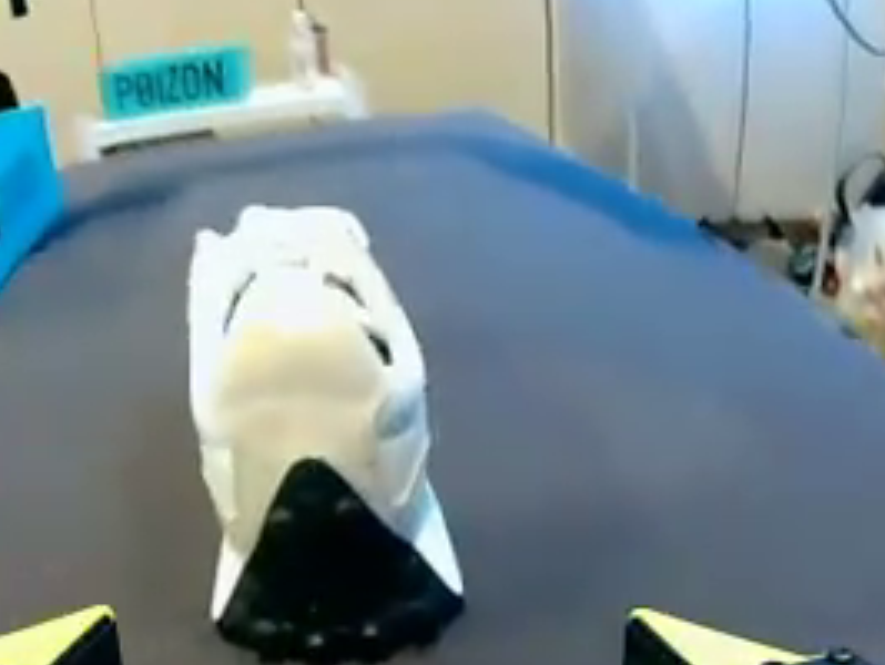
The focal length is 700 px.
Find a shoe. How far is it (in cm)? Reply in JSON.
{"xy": [304, 374], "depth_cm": 19.9}
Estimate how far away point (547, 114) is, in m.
2.249
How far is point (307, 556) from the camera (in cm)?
20.9
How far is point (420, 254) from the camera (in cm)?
56.9
